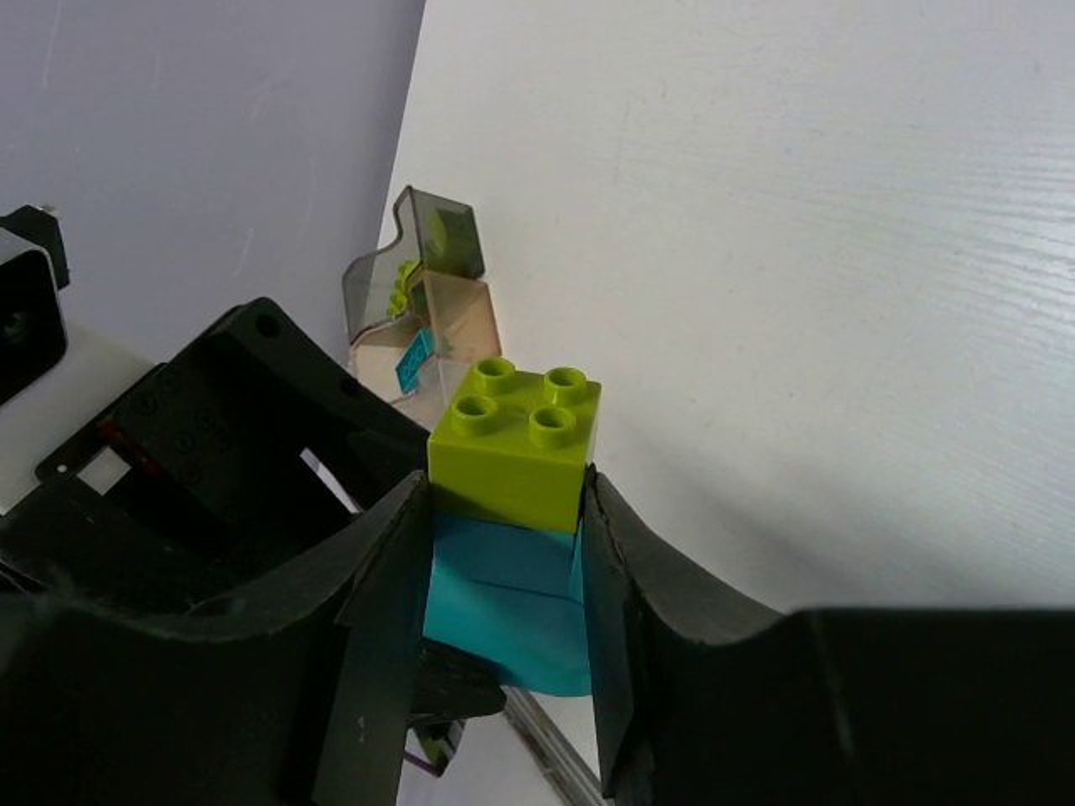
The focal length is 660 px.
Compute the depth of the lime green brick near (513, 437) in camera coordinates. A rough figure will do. Approx. 14 cm.
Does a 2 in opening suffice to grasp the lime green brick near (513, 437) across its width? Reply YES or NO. YES.
